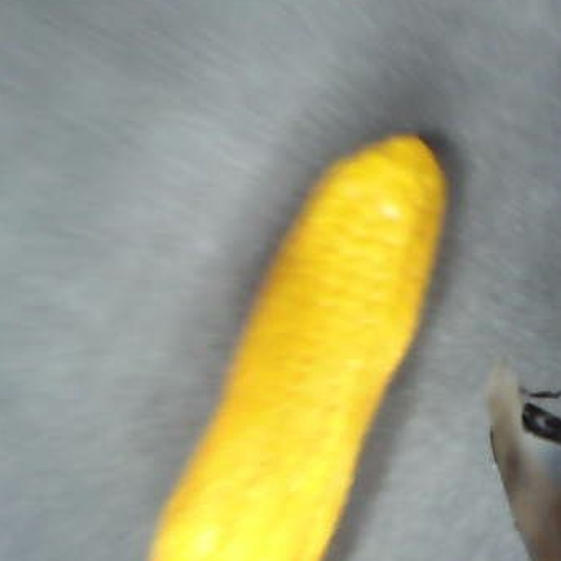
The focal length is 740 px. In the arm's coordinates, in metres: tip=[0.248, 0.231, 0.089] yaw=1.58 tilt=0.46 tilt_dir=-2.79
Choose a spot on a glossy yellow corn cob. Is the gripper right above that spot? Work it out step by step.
Glossy yellow corn cob: at (254, 510)
Spot straight below the gripper: (276, 382)
Error right in the image ≈ -0.005 m
Error up in the image ≈ -0.030 m
Image right, in the arm's axes = (cos(yaw), sin(yaw)) = (cos(1.58), sin(1.58)) = (-0.009, 1.000)
Image up, in the arm's axes = (-sin(yaw), cos(yaw)) = (-1.000, -0.009)
Move = error right × image right + error up × image up = -0.005 × (-0.009, 1.000) + (-0.030) × (-1.000, -0.009) = (0.030, -0.005) m
Goal = tip + move = (0.248, 0.231) + (0.030, -0.005) = (0.278, 0.226) m
Length of the move = √(0.030² + (-0.005)²) = 0.030 m
Lined up (within 0.02 m)? 0.030 ≥ 0.02, so no
